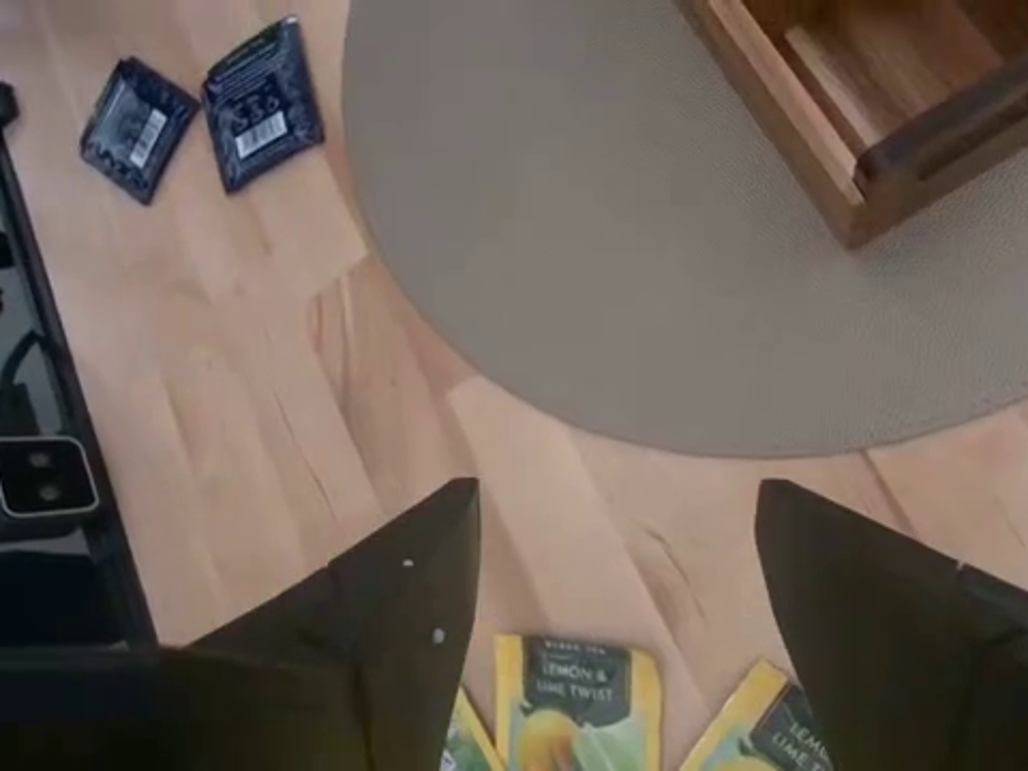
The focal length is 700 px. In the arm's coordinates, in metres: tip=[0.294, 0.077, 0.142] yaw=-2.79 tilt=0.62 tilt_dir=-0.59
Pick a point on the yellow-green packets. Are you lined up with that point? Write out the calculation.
Yellow-green packets: at (572, 701)
Where the gripper would land if lowered straight down: (756, 493)
Gap right in the picture ≈ -0.070 m
Gap up in the picture ≈ -0.079 m
Picture right, in the arm's axes = (cos(yaw), sin(yaw)) = (cos(-2.79), sin(-2.79)) = (-0.939, -0.344)
Picture up, in the arm's axes = (-sin(yaw), cos(yaw)) = (0.344, -0.939)
Move = gap right × picture right + gap up × picture up = -0.070 × (-0.939, -0.344) + (-0.079) × (0.344, -0.939) = (0.039, 0.098) m
New position = tip + move = (0.294, 0.077) + (0.039, 0.098) = (0.333, 0.175) m
Distance to move = √(0.039² + 0.098²) = 0.105 m
Lined up (within 0.02 m)? 0.105 ≥ 0.02, so no
